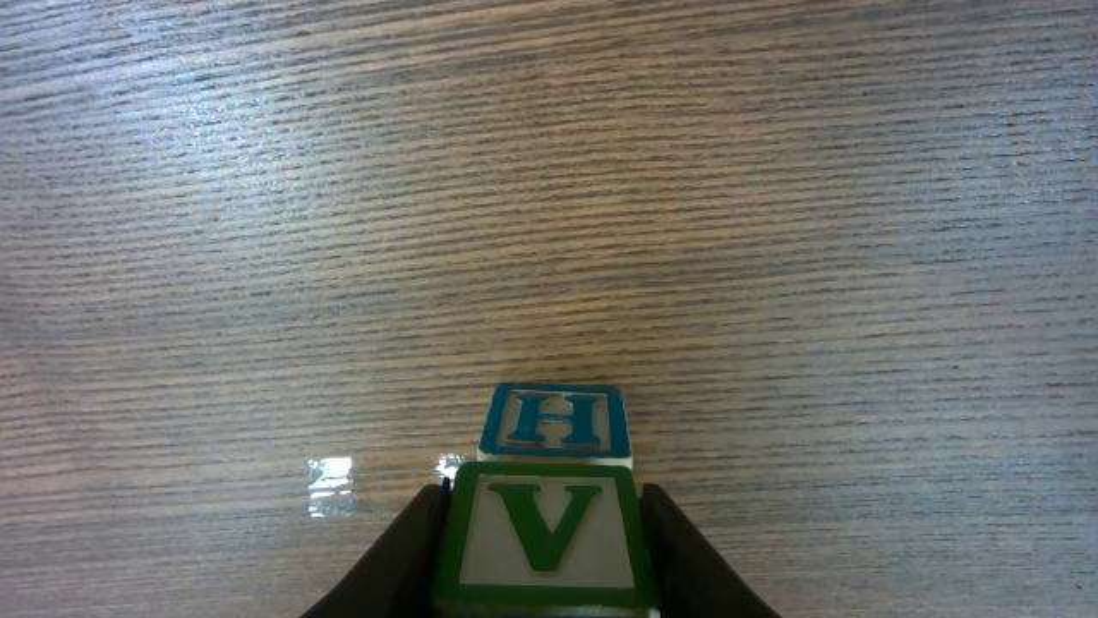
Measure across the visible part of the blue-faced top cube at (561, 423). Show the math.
Real size: about 2.8 cm
Edges: (487, 419), (626, 427)
Size in the image = sqrt((626 - 487)^2 + (427 - 419)^2) = 139 px
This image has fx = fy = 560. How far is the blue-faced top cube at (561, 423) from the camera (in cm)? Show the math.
Distance from the camera = focal length * real size / size in the image = 560 * 2.8 / 139 = 11.3 cm
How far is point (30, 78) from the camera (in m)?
0.114
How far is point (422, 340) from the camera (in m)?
0.131
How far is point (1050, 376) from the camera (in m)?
0.130
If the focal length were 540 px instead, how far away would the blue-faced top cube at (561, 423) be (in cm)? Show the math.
Distance from the camera = focal length * real size / size in the image = 540 * 2.8 / 139 = 10.9 cm
